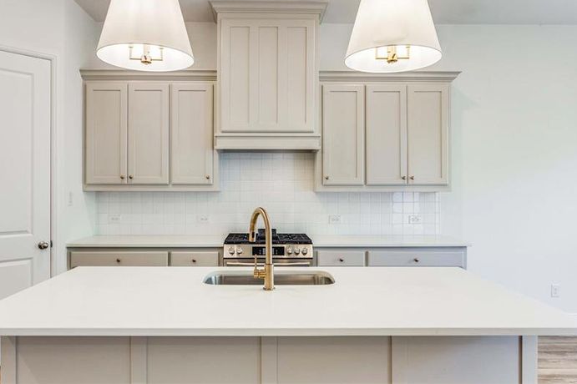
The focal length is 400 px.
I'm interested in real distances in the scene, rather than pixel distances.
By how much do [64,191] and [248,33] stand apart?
6.42 feet

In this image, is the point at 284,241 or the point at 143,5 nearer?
the point at 143,5

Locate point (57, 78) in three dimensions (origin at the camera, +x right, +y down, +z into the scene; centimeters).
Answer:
(-181, -89, 304)

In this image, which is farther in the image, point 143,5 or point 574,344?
point 574,344

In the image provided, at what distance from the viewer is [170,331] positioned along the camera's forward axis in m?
1.27

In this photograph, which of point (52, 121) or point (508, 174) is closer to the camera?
point (52, 121)

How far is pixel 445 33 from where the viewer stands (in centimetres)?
389

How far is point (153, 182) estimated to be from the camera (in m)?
3.42

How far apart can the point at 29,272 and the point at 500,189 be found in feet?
13.6

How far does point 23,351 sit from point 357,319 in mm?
1198

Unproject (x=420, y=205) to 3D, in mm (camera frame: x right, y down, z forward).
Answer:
(1252, 129, 3898)

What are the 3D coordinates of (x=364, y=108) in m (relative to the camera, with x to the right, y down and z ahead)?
(0.65, -0.73, 3.50)

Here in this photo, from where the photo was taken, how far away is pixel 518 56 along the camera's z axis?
392 cm

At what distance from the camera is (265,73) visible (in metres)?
3.30

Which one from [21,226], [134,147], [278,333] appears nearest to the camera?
[278,333]

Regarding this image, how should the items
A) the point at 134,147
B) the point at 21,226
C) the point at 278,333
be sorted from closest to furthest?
the point at 278,333, the point at 21,226, the point at 134,147

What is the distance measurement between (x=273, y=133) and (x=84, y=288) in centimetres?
200

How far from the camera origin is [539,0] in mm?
3411

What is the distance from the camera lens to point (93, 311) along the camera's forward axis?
1.41 meters

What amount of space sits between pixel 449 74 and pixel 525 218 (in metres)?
1.60

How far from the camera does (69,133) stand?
3180mm

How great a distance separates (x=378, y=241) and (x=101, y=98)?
2645 mm

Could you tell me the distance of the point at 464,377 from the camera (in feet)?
4.98
